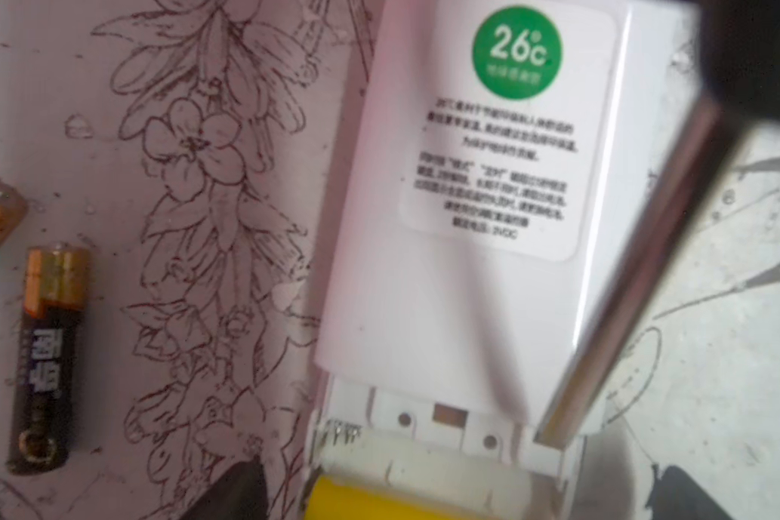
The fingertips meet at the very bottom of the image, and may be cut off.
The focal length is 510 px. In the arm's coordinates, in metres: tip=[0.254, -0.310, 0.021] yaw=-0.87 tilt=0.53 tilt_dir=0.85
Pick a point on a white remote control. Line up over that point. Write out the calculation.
White remote control: at (487, 201)
Spot straight below the gripper: (451, 487)
Gap right in the picture ~ 0.007 m
Gap up in the picture ~ 0.050 m
Picture right, in the arm's axes = (cos(yaw), sin(yaw)) = (cos(-0.87), sin(-0.87)) = (0.645, -0.764)
Picture up, in the arm's axes = (-sin(yaw), cos(yaw)) = (0.764, 0.645)
Move = gap right * picture right + gap up * picture up = 0.007 * (0.645, -0.764) + 0.050 * (0.764, 0.645) = (0.043, 0.027) m
Goal = tip + move = (0.254, -0.310) + (0.043, 0.027) = (0.297, -0.283) m
Length of the move = sqrt(0.043**2 + 0.027**2) = 0.051 m
Lined up already (within 0.02 m)? 0.051 >= 0.02, so no
